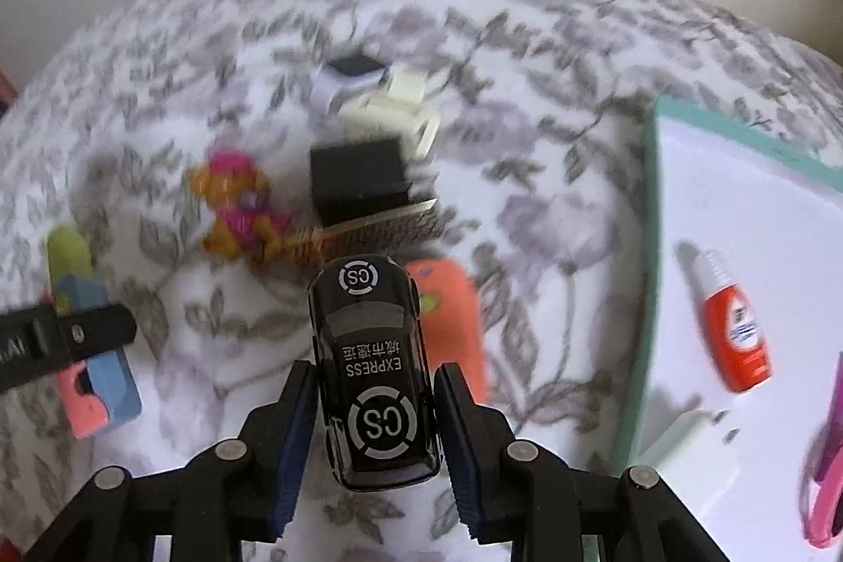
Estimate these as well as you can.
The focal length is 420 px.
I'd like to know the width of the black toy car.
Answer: Approximately 29 millimeters.
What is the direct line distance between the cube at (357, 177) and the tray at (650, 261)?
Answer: Looks like 154 millimeters.
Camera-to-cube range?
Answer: That's 209 millimeters.
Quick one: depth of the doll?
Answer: Close to 222 millimeters.
